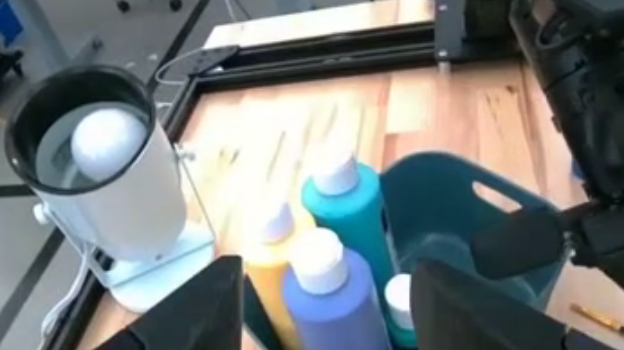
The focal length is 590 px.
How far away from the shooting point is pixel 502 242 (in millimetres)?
294

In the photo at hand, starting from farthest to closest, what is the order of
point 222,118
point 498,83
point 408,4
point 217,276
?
point 408,4, point 222,118, point 498,83, point 217,276

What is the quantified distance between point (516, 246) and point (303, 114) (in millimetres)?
414

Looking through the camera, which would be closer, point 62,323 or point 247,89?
point 62,323

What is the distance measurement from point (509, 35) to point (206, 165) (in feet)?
1.193

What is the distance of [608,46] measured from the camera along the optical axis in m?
0.284

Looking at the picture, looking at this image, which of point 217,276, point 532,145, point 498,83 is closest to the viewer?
point 217,276

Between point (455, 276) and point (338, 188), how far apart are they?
0.768 feet

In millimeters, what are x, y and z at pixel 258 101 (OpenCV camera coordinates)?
(-67, -90, 719)

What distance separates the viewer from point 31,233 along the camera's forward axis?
203.9cm

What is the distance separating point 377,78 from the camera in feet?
2.293

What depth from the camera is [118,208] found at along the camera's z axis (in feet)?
1.343

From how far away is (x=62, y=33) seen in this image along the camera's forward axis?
3314mm

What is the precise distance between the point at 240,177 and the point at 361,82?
193 millimetres

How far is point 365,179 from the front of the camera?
0.337 meters

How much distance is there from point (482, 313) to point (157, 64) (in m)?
2.860

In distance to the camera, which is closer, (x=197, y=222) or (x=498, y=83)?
(x=197, y=222)

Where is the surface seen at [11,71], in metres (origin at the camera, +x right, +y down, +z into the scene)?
(-1.596, -0.551, 3.006)

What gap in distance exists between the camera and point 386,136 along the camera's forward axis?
0.614 metres

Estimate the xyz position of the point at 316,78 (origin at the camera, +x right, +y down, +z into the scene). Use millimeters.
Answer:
(4, -119, 728)

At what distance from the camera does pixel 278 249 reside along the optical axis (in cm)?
32.2

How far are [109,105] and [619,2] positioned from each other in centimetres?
34.2

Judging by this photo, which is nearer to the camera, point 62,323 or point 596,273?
point 596,273
